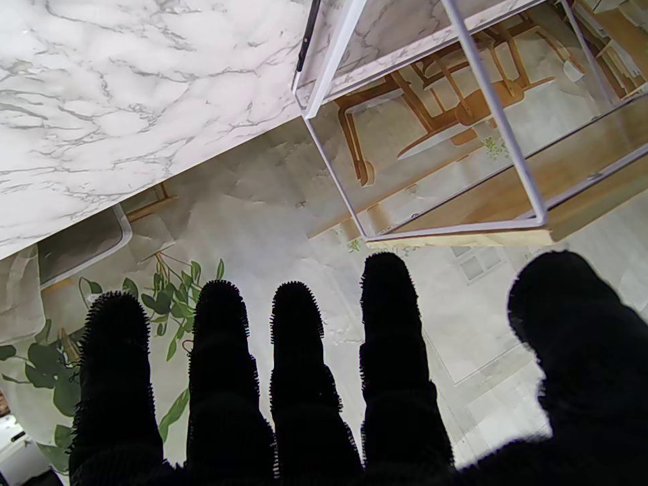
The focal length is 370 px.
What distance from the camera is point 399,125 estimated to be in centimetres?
72.3

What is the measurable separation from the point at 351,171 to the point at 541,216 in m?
0.558

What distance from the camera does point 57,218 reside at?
39.6cm

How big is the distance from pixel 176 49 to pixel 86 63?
5.2cm

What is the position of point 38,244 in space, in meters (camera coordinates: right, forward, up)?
(-0.490, 0.614, -0.003)

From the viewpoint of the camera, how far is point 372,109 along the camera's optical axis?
28.25 inches

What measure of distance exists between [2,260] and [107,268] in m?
0.168

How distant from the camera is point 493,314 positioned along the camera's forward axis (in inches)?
27.84

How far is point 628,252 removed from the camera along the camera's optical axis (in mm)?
805

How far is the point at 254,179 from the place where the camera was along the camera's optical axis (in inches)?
26.39

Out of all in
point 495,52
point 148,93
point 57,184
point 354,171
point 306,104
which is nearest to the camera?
point 148,93

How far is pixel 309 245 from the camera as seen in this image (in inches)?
26.37

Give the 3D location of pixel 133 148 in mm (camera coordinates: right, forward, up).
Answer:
(-171, 325, 85)

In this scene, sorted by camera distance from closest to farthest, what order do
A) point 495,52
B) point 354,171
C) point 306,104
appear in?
point 306,104 → point 354,171 → point 495,52

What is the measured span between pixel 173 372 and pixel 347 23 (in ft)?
1.936

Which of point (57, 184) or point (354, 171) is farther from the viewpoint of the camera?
point (354, 171)

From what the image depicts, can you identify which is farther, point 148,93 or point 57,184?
point 57,184

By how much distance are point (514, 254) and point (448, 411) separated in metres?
0.324

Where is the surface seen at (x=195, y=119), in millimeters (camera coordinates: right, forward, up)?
(-116, 331, 112)

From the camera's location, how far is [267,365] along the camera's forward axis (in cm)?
63.7

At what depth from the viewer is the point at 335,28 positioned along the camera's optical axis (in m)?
0.247

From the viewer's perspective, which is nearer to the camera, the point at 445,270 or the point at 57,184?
the point at 57,184

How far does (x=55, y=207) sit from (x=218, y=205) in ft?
1.006
